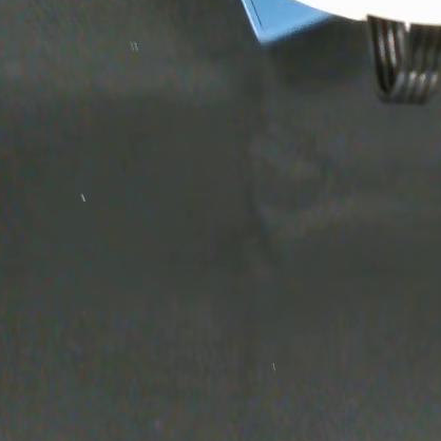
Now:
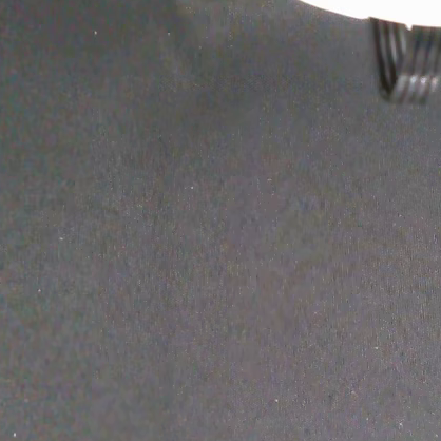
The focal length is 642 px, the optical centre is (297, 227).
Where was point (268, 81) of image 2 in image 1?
[330, 276]
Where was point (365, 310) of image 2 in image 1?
out of view
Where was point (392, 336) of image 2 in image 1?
out of view
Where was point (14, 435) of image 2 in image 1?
out of view
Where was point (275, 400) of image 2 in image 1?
out of view
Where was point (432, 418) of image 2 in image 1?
out of view
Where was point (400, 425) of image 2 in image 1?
out of view
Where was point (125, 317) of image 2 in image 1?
out of view
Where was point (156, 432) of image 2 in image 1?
out of view
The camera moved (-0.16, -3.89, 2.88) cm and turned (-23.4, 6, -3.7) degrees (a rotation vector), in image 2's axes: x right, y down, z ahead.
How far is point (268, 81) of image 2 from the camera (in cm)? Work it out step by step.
Match in image 1: (330, 276)
Lens distortion: small
With the camera's turn undone = (330, 276) rotated by (23.4, -6, 3.7) degrees = (267, 5)
Parallax in y = 5 − 81 = -76 px
Pixels from centre = 5 − 227 = -222 px
Depth = (focal length × move down − pixels from centre × move ahead) ÷ parallax = (642 × (-3.89) − (-222) × 2.88) ÷ (-76) = (-2497.38 − (-639.36)) ÷ (-76) = -1858.02 ÷ (-76) = 24.4 cm
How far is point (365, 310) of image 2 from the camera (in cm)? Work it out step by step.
Match in image 1: out of view, so can't triangulate
Depth ≈ 26.4 cm
